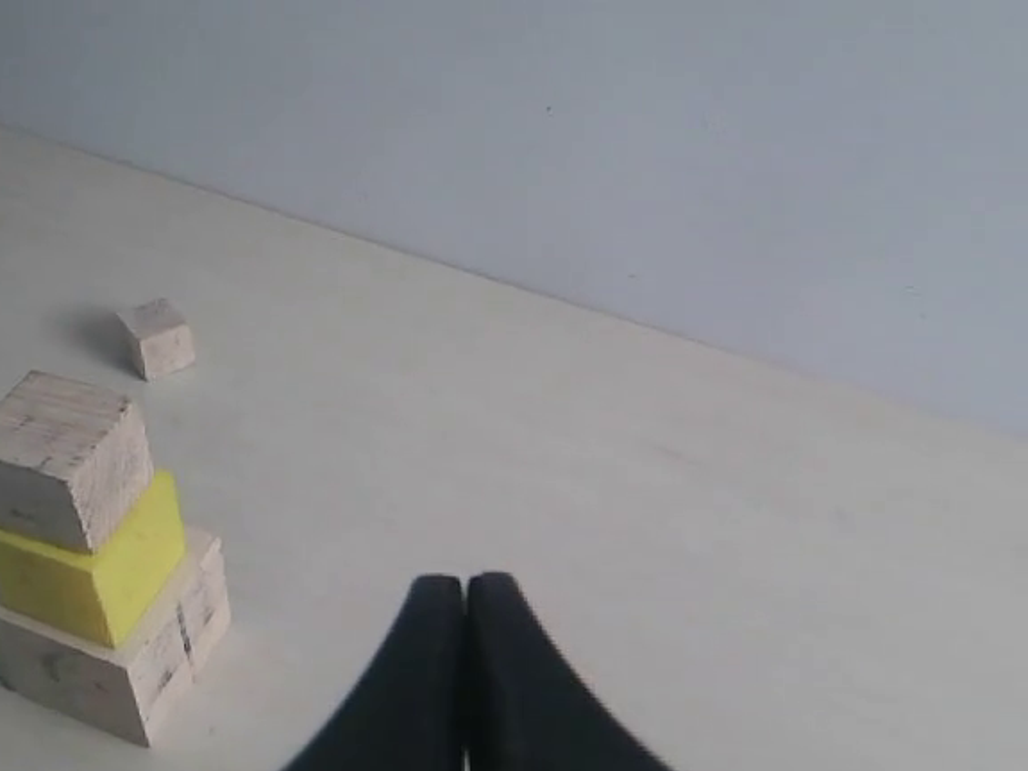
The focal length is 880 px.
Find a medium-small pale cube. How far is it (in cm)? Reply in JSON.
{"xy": [160, 338], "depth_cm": 64.3}
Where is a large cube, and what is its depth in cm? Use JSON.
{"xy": [124, 689], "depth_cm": 41.5}
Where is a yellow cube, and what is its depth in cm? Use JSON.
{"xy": [95, 594], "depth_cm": 37.7}
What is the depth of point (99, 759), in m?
0.446
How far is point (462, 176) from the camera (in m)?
0.746
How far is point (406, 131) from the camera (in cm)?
74.2
